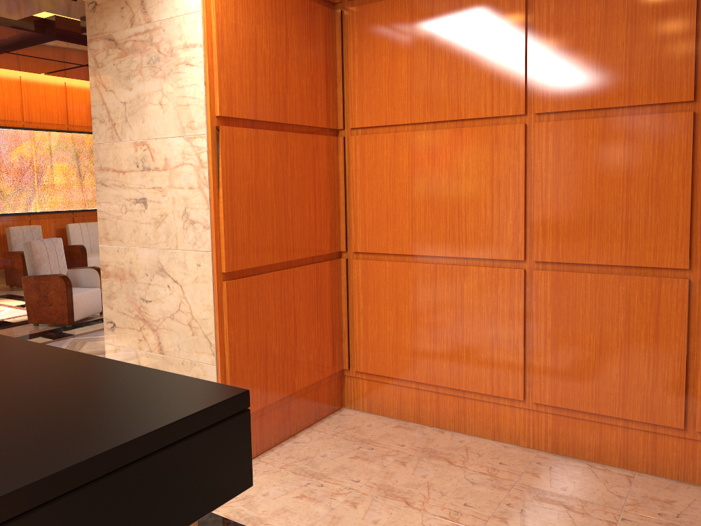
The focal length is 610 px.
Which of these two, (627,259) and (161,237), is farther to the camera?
(161,237)

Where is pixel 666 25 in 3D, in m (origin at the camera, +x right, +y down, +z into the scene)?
(1.51, -1.01, 2.89)

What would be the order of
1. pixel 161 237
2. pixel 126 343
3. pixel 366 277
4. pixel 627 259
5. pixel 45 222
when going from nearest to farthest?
pixel 627 259, pixel 161 237, pixel 126 343, pixel 366 277, pixel 45 222

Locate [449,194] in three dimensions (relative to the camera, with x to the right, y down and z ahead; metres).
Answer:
(0.58, -0.26, 3.57)

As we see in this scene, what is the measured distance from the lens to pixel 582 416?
10.8 ft

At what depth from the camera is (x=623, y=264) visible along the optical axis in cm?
309

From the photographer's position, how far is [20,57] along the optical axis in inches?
315

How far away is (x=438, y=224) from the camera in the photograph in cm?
363

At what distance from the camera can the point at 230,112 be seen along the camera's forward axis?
313cm

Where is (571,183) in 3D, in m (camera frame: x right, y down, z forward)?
(1.16, -0.29, 3.19)

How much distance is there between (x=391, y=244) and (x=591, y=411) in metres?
1.48

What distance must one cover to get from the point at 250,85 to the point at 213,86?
25cm

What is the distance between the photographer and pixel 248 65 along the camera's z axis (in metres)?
3.23

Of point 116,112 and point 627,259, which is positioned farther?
point 116,112

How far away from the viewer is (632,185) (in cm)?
303

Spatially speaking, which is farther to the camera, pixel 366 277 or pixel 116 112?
pixel 366 277

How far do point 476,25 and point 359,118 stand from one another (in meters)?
0.91

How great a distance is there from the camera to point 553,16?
3.17 m

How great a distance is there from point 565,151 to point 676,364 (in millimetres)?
1200

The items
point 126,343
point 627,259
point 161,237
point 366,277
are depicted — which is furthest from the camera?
point 366,277

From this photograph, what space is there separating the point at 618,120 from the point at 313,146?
1.72 metres

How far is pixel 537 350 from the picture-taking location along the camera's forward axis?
3368 millimetres

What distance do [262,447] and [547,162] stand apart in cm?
225
